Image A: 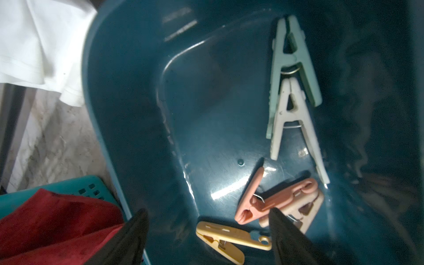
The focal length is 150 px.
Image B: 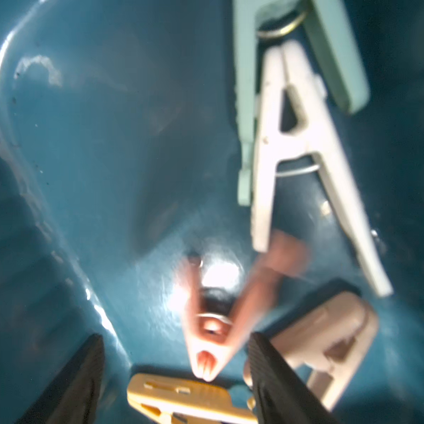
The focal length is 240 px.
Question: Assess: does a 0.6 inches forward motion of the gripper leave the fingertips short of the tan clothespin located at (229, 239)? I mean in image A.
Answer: yes

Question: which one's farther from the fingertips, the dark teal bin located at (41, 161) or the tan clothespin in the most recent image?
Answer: the dark teal bin

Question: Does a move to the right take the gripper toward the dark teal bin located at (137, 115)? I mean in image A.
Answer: no

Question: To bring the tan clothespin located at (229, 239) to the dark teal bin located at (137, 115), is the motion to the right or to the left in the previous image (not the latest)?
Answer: left

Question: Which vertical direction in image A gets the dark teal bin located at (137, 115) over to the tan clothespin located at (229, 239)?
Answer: down

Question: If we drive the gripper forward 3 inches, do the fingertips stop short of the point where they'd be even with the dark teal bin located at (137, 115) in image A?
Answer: no

